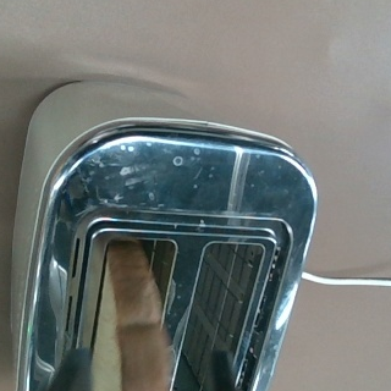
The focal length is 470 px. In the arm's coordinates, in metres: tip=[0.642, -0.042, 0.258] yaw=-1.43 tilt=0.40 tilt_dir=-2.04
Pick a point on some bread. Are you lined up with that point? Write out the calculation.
Bread: pixel (128, 364)
Spot straight below the gripper: (116, 297)
Gap right in the picture: about -0.003 m
Gap up in the picture: about -0.009 m
Picture right, in the arm's axes = (cos(yaw), sin(yaw)) = (cos(-1.43), sin(-1.43)) = (0.140, -0.990)
Picture up, in the arm's axes = (-sin(yaw), cos(yaw)) = (0.990, 0.140)
Move = gap right * picture right + gap up * picture up = -0.003 * (0.140, -0.990) + (-0.009) * (0.990, 0.140) = (-0.009, 0.002) m
Target = tip + move = (0.642, -0.042) + (-0.009, 0.002) = (0.633, -0.040) m
Length of the move = sqrt((-0.009)^2 + 0.002^2) = 0.009 m
Lined up (within 0.02 m)? 0.009 < 0.02, so yes
